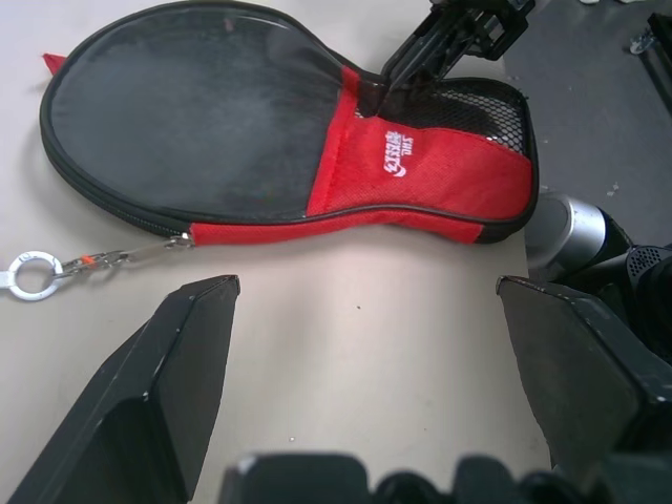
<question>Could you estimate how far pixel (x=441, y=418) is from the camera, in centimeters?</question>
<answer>Close to 18 centimeters.</answer>
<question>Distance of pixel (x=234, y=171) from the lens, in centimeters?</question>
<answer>It's about 21 centimeters away.</answer>
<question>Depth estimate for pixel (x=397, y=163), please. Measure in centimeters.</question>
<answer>22 centimeters, roughly.</answer>
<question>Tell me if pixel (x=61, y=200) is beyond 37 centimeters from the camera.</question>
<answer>no</answer>
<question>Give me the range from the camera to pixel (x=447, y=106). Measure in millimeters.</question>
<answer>It's 244 millimeters away.</answer>
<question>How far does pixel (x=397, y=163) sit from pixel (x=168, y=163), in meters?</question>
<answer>Just about 0.12 meters.</answer>
